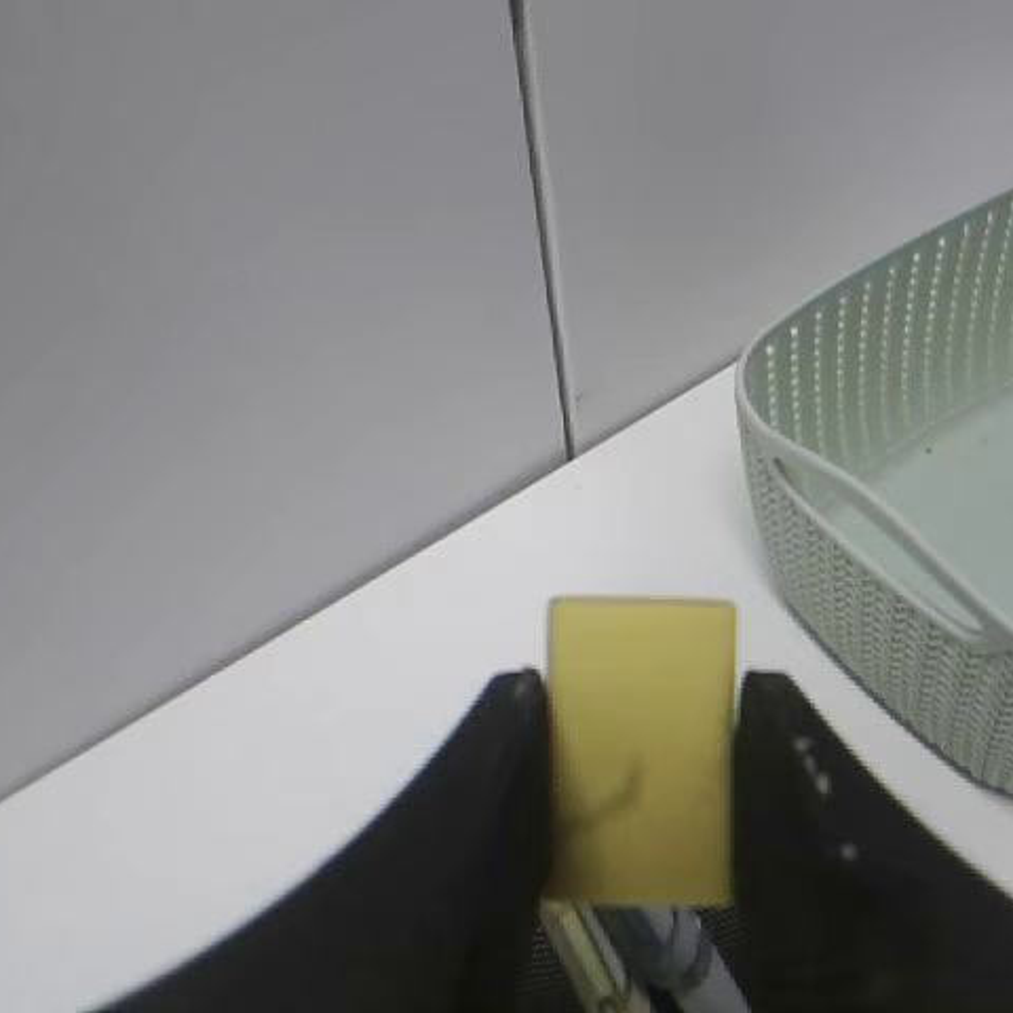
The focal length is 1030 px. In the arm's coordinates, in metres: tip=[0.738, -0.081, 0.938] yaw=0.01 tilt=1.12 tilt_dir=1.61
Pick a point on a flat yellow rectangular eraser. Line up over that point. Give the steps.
Flat yellow rectangular eraser: pixel (642, 750)
Where the gripper would land: (639, 773)
Gap right in the picture ≈ 0.001 m
Gap up in the picture ≈ -0.001 m
Picture right, in the arm's axes = (cos(yaw), sin(yaw)) = (cos(0.01), sin(0.01)) = (1.000, 0.010)
Picture up, in the arm's axes = (-sin(yaw), cos(yaw)) = (-0.010, 1.000)
Move = gap right · picture right + gap up · picture up = 0.001 · (1.000, 0.010) + (-0.001) · (-0.010, 1.000) = (0.001, -0.001) m
Target = tip + move = (0.738, -0.081) + (0.001, -0.001) = (0.739, -0.082) m
Length of the move = √(0.001² + (-0.001)²) = 0.001 m
Lined up before the move (within 0.02 m)? 0.001 < 0.02, so yes
